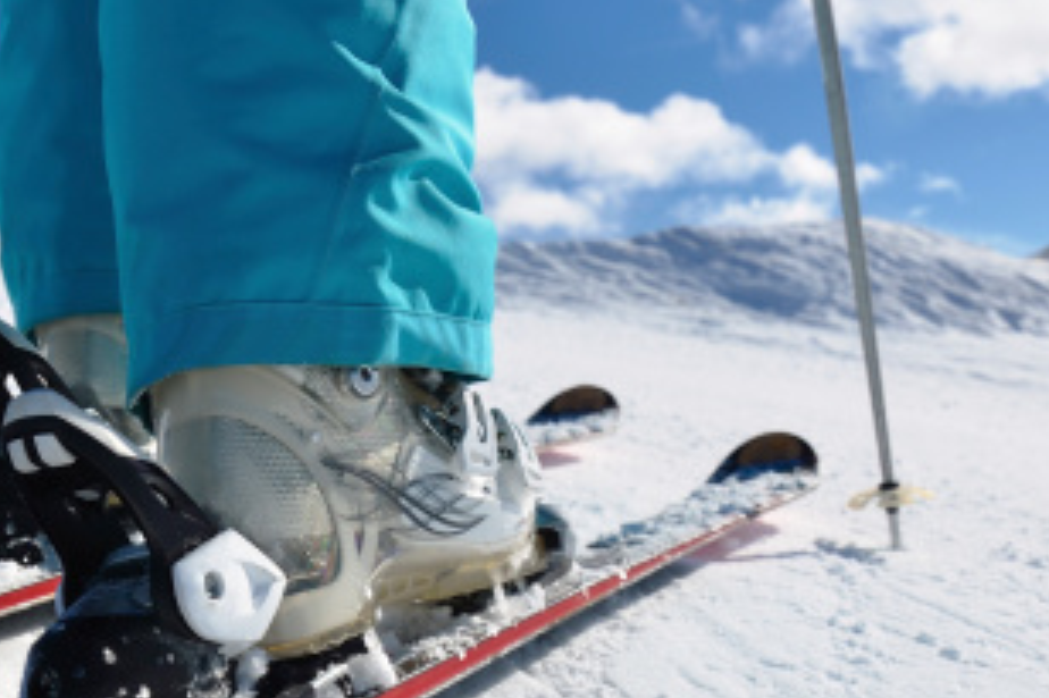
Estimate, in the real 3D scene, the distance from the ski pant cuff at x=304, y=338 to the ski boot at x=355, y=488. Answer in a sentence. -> My estimate is 9.7 centimeters.
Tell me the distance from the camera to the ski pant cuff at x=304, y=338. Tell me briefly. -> Roughly 61.7 centimeters.
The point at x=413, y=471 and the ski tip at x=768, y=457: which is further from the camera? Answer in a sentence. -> The ski tip at x=768, y=457 is further away.
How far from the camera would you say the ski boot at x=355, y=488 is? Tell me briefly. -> Roughly 67.2 centimeters.
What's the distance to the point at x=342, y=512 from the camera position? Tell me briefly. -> Close to 66.5 centimeters.
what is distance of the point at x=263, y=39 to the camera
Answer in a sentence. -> The camera is 61.6 centimeters from the point at x=263, y=39.
